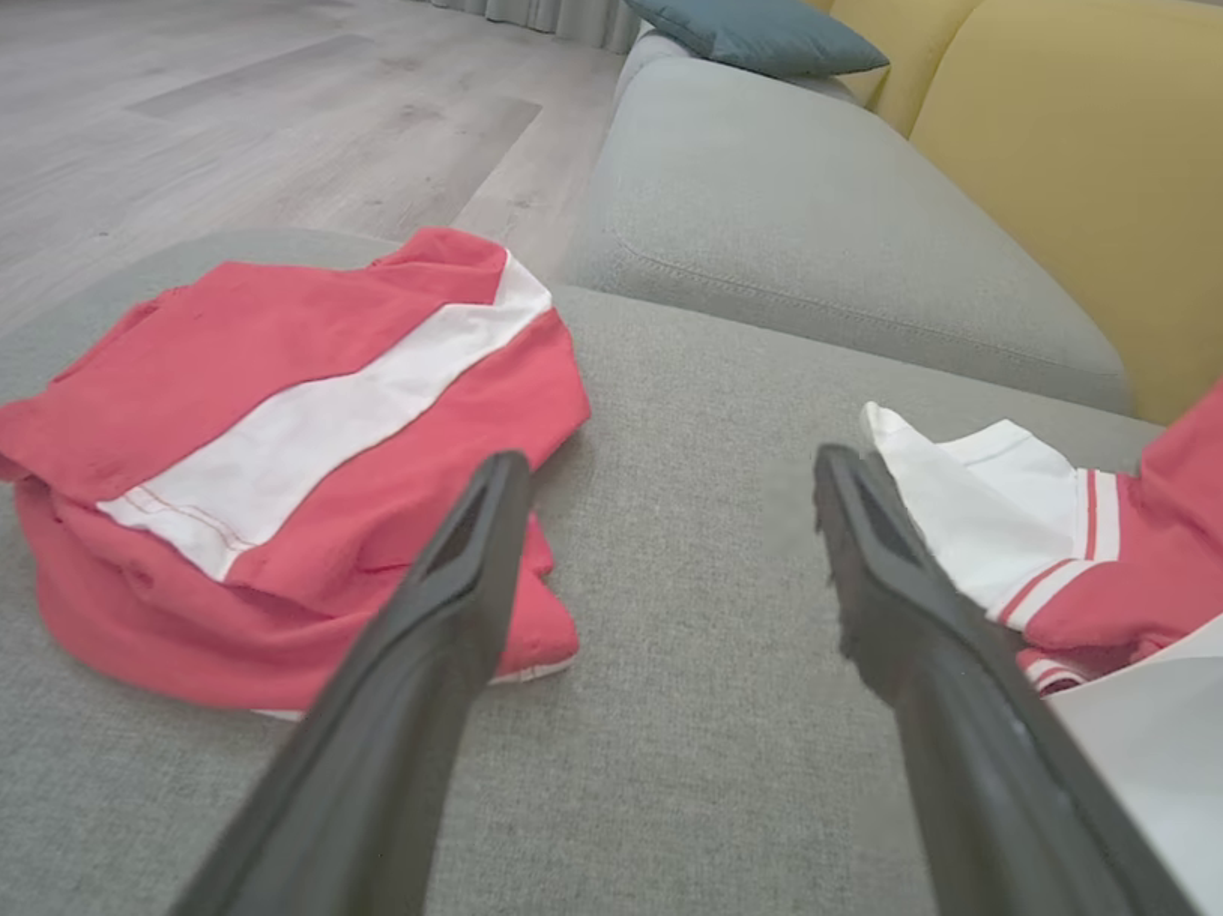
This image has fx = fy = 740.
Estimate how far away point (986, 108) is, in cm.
125.0
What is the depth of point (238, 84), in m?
1.74
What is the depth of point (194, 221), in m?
1.15
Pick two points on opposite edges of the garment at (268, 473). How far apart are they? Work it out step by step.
Physical size ≈ 24.2 cm
Edge pixels: (48, 625), (540, 286)
Size in pixels = √((540 − 48)² + (625 − 286)²) = 597 px
